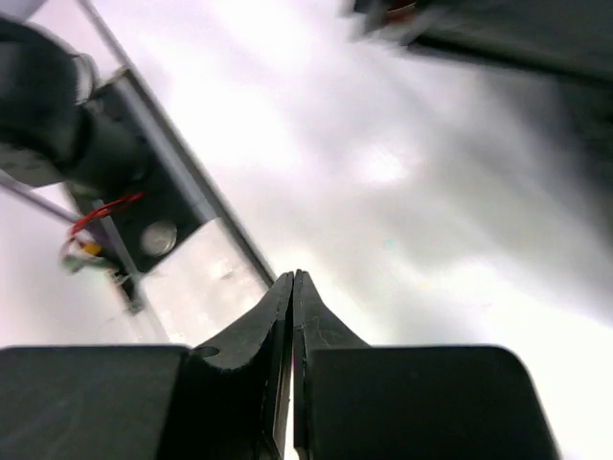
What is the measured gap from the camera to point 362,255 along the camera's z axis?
255 millimetres

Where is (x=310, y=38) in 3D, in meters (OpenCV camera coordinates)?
(0.003, -0.163, 0.318)

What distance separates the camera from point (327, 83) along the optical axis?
0.988 ft

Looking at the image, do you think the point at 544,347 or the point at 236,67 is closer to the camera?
the point at 544,347

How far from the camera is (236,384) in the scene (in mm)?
44

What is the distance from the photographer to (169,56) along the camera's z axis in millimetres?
368

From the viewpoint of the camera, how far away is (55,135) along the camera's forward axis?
228 millimetres

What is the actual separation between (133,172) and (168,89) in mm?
95

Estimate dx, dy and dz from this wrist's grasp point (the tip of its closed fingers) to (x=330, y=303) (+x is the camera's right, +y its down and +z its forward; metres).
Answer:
(0.021, 0.028, 0.104)

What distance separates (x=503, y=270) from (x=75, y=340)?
33.4 cm

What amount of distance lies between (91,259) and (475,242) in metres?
0.308

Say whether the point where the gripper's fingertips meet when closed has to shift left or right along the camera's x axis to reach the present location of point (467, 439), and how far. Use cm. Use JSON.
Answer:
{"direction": "right", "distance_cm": 1.8}

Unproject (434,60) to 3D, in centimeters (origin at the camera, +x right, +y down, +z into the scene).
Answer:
(9.3, -12.5, 27.6)

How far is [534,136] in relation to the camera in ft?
0.787

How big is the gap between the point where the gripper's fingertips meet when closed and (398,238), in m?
0.122

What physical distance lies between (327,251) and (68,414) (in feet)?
0.772

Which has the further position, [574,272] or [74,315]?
[74,315]

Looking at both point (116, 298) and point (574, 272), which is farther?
point (116, 298)

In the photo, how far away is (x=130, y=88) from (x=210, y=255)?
0.201 m

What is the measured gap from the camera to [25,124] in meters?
0.212

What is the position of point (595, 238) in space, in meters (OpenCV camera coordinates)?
(0.165, 0.003, 0.215)

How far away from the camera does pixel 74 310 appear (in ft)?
1.072

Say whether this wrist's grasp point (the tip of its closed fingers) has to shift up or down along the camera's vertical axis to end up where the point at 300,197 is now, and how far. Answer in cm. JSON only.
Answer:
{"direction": "up", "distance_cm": 4.5}

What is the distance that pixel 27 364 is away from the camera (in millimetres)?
34
